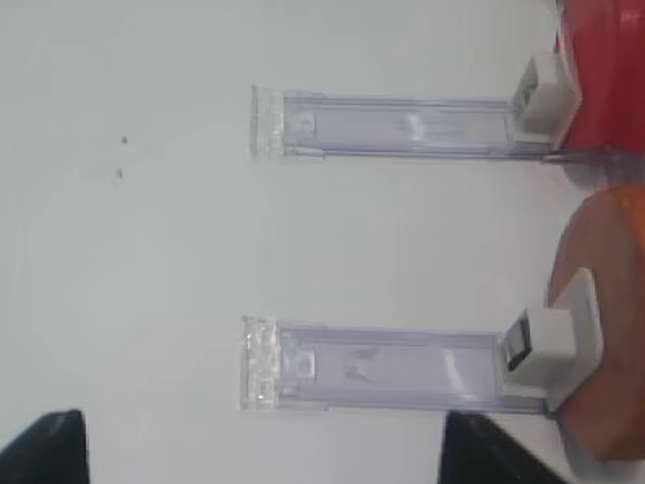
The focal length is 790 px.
Q1. Depth reading at the point at column 423, row 271? Answer in a sentence.
A1. The camera sees the point at column 423, row 271 at a depth of 360 millimetres.

Q2. Checking: how far is the point at column 73, row 72 from the point at column 626, row 67? Answer in a sentence.
A2. The distance of the point at column 73, row 72 from the point at column 626, row 67 is about 261 millimetres.

Q3. From where this photo was taken, how far away is the point at column 626, row 67? Answer in a sentence.
A3. The camera sees the point at column 626, row 67 at a depth of 341 millimetres.

Q4. Is it the case that the point at column 287, row 321 is closer to the camera than the point at column 451, row 112? True or false?
A4. true

Q5. Could you check which is nearer to the camera, the point at column 287, row 379 or the point at column 73, row 72? Answer in a sentence.
A5. The nearer to the camera, of the point at column 287, row 379 and the point at column 73, row 72, is the point at column 287, row 379.

Q6. Could you estimate how far the point at column 4, row 232 is from the camera? Answer in a sentence.
A6. The depth of the point at column 4, row 232 is 355 millimetres.

Q7. What distance is there between the point at column 451, row 112 and the point at column 423, row 271? Answer in a sentence.
A7. The 3D distance between the point at column 451, row 112 and the point at column 423, row 271 comes to 92 millimetres.

Q8. Compute the norm of the vector from the point at column 4, row 232 to the point at column 287, row 379. Answer in a sentence.
A8. A straight line from the point at column 4, row 232 to the point at column 287, row 379 would be 148 millimetres long.

